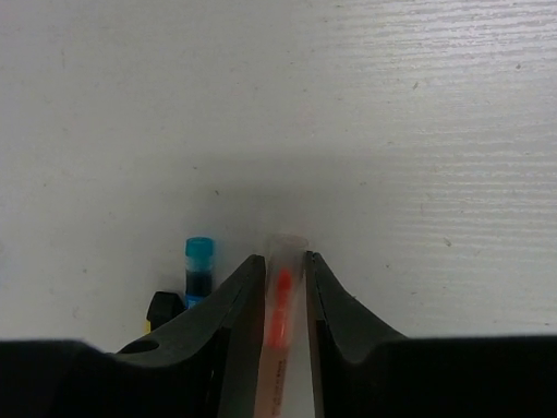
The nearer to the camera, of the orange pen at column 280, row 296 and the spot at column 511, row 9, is the spot at column 511, row 9.
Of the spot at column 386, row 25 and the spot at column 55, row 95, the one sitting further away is the spot at column 55, row 95.
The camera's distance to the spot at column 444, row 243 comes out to 14.1cm.
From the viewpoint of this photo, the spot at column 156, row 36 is 14.7cm away.
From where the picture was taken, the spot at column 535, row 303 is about 13.8cm away.
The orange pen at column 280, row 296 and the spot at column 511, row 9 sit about 11.9cm from each other.
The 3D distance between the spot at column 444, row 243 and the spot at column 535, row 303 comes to 3.6cm.
